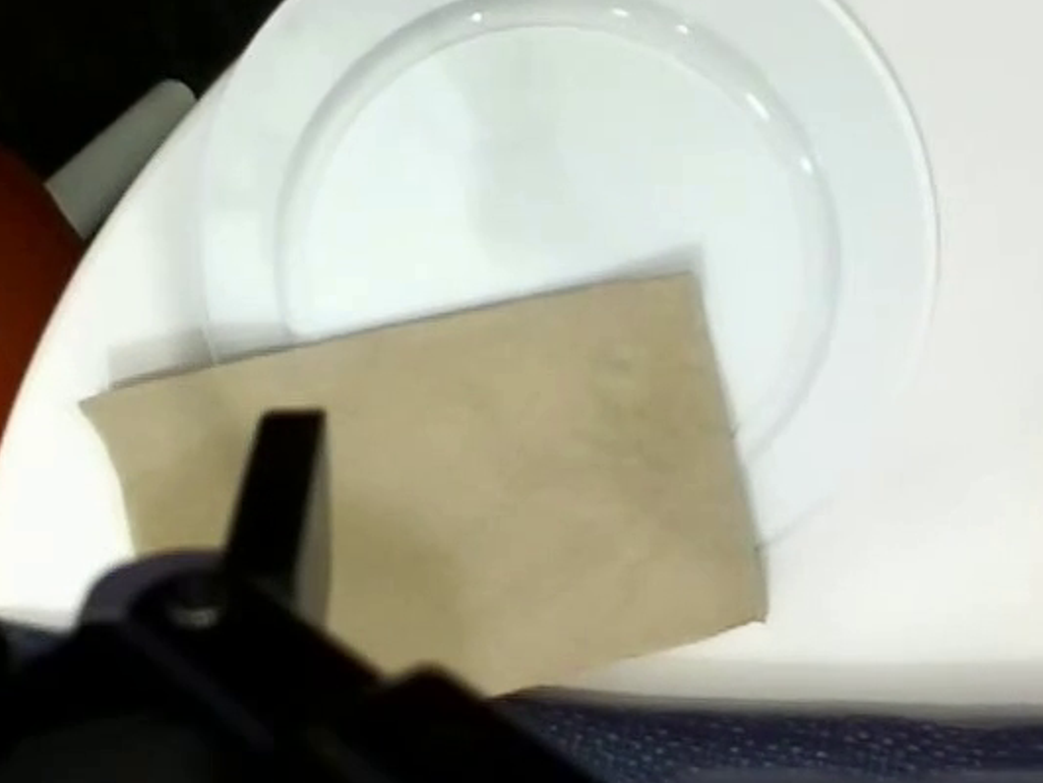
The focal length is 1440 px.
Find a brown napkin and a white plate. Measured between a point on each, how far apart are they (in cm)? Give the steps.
Brown napkin: at (540, 508), depth ≈ 36.9 cm
White plate: at (557, 95), depth ≈ 34.4 cm
Gap in the image plane ≈ 10.2 cm
Depth gap = 36.9 - 34.4 = 2.5 cm
Total distance = √(gap in the image plane² + depth gap²) = √(10.2² + 2.5²) = 10.5 cm
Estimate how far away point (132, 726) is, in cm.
11.2
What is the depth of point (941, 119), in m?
0.335
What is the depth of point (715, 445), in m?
0.357
